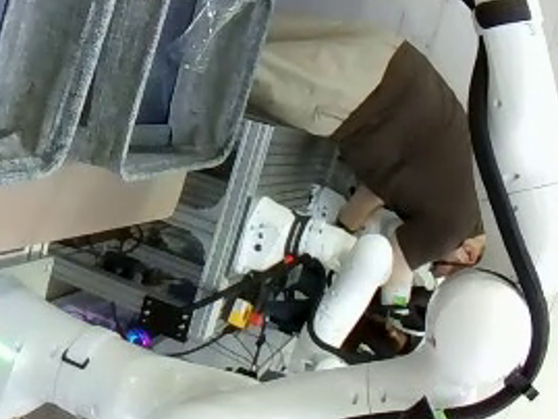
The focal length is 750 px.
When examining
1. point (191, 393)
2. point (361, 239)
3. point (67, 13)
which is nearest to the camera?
point (67, 13)

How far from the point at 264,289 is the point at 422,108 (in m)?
0.652

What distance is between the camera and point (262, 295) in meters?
2.027

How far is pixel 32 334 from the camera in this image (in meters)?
0.866

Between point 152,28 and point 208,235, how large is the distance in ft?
4.664

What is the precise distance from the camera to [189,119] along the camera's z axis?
939 millimetres

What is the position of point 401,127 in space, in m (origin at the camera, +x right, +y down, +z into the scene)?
(0.336, -0.221, 2.025)

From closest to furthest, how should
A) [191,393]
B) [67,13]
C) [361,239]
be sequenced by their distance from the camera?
[67,13], [191,393], [361,239]

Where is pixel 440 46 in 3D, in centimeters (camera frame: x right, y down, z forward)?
(74.2, -72.6, 329.9)

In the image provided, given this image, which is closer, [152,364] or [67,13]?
[67,13]

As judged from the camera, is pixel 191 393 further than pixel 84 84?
Yes

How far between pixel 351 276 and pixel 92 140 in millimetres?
1279

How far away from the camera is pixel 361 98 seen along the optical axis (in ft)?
6.686

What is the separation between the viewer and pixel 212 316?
6.804 ft

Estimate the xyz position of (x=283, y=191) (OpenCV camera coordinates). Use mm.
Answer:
(14, -53, 2264)

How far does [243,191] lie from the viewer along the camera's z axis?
2.000 m

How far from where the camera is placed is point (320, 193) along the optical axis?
2.463m

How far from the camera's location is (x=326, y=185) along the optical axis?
2591mm

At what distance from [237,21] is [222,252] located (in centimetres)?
114.7

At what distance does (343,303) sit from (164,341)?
0.542 metres

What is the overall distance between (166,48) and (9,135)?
0.297 m

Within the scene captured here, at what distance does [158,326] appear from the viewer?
2024mm

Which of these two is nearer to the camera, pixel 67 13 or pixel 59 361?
pixel 67 13
